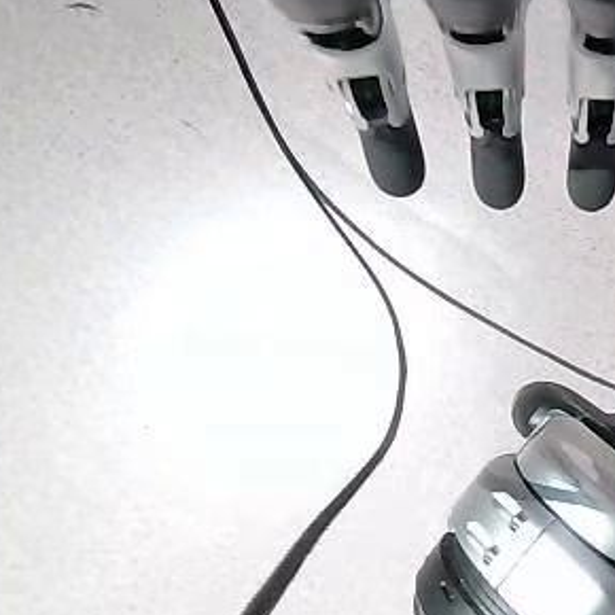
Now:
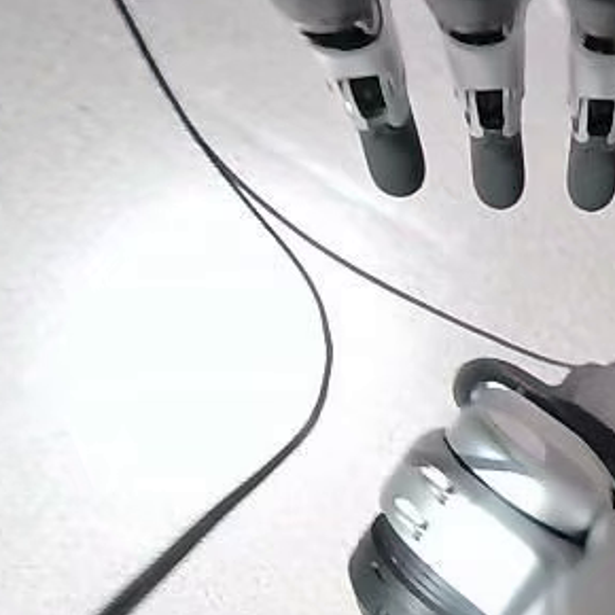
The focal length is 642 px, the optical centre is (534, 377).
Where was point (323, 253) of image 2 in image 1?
[399, 270]
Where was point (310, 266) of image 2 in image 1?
[387, 282]
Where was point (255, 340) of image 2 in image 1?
[327, 350]
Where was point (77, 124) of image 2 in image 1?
[180, 138]
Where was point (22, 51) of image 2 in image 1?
[135, 69]
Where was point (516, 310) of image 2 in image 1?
[579, 337]
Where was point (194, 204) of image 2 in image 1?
[280, 218]
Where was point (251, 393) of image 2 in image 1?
[319, 401]
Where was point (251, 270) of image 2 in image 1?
[328, 284]
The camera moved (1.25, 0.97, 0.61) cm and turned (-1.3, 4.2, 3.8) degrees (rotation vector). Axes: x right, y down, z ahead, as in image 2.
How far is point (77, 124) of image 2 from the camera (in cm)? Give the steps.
In image 1: (180, 138)
Lens distortion: too large to triangulate
Depth by eye ≈ 60.1 cm
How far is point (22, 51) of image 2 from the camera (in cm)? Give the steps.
In image 1: (135, 69)
Lens distortion: too large to triangulate
Depth by eye ≈ 60.1 cm
